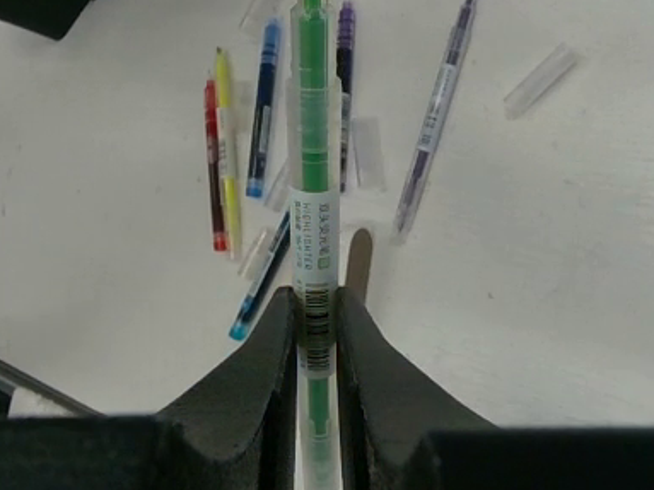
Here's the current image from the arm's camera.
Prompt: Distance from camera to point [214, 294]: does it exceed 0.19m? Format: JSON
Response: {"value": true}

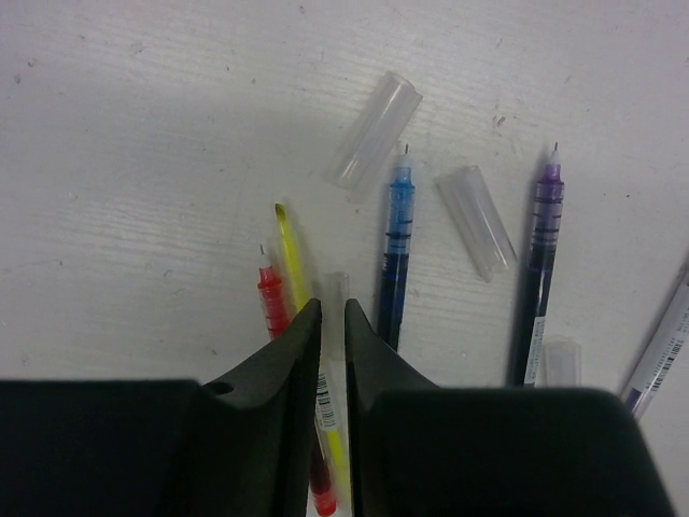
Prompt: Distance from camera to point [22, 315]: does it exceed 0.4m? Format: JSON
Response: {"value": false}

